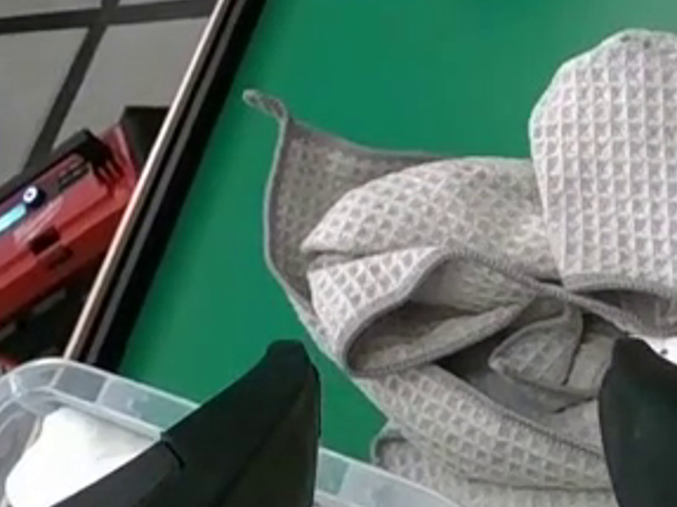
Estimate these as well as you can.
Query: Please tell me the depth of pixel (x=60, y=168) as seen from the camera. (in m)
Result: 1.288 m, roughly.
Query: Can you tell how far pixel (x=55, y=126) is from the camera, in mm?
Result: Roughly 2076 mm.
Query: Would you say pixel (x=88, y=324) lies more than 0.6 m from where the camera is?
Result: no
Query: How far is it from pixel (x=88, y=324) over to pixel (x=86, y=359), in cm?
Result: Somewhere around 2.2 cm.
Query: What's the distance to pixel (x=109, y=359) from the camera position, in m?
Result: Maybe 0.440 m.
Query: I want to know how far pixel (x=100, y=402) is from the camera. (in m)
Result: About 0.236 m.
